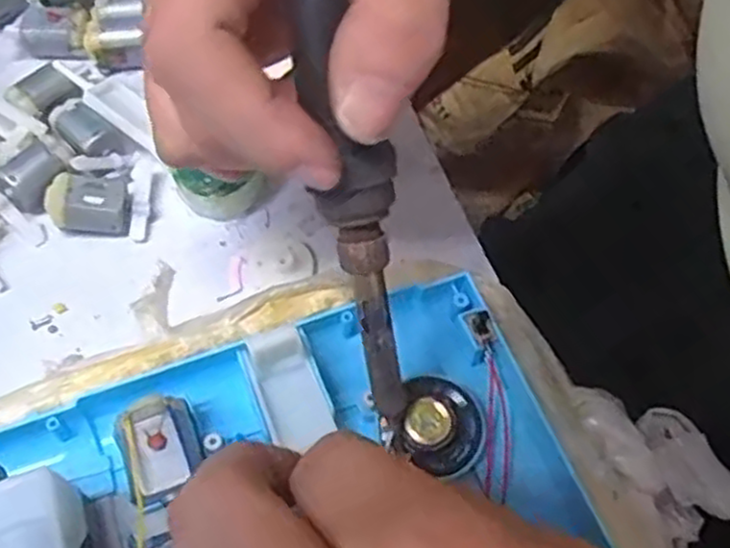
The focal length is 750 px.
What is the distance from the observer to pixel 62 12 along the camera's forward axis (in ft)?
1.01

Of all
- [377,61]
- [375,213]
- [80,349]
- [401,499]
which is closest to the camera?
[401,499]

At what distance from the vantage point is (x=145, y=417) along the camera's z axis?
0.643 feet

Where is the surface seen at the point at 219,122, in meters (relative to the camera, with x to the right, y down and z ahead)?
(-0.030, -0.032, 0.155)

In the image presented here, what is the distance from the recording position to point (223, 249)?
0.28 meters

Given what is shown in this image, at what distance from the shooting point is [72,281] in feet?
0.87

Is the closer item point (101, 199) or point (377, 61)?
point (377, 61)

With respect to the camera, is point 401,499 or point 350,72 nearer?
point 401,499

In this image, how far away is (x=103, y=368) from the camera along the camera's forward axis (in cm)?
21.0

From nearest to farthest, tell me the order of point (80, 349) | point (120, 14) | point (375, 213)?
1. point (375, 213)
2. point (80, 349)
3. point (120, 14)

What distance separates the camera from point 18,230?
10.75 inches

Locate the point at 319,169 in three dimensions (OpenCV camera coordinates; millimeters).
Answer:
(-10, -23, 163)

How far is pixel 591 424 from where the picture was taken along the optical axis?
21.9 centimetres

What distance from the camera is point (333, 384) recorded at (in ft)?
0.72

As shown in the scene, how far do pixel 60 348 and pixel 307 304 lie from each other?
0.09 metres

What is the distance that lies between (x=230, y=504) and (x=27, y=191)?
0.17 meters

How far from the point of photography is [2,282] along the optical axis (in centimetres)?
26.3

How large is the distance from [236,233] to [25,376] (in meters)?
0.09

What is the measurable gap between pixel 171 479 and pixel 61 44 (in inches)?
8.04

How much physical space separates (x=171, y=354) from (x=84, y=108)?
11.9cm

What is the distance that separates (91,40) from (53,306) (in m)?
0.11

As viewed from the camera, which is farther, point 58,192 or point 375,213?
point 58,192

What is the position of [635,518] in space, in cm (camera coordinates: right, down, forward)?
(7.6, 6.9, 21.2)
